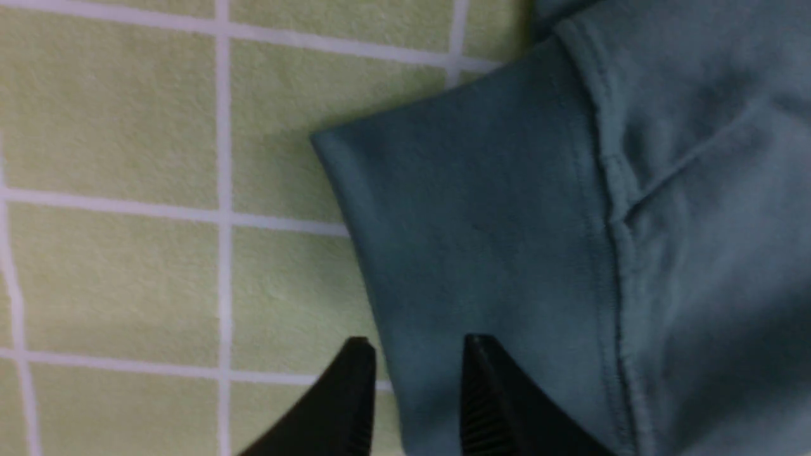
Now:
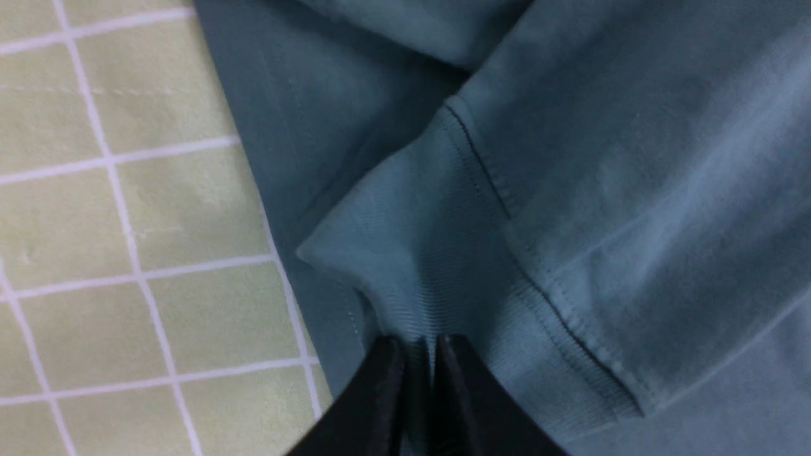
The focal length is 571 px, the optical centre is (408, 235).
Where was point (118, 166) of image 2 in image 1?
out of view
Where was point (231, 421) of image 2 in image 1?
out of view
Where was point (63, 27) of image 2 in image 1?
out of view
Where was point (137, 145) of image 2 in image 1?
out of view
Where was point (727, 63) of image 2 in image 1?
out of view
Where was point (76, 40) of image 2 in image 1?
out of view
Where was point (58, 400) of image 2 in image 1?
out of view
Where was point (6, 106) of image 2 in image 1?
out of view
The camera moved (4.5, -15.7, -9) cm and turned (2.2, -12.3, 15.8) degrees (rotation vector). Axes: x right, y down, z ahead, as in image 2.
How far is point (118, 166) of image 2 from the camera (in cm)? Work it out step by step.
Match in image 1: out of view, so can't triangulate
Estimated depth ≈ 18.0 cm
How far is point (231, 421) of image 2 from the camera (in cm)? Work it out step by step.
Match in image 1: out of view, so can't triangulate
Estimated depth ≈ 20.0 cm
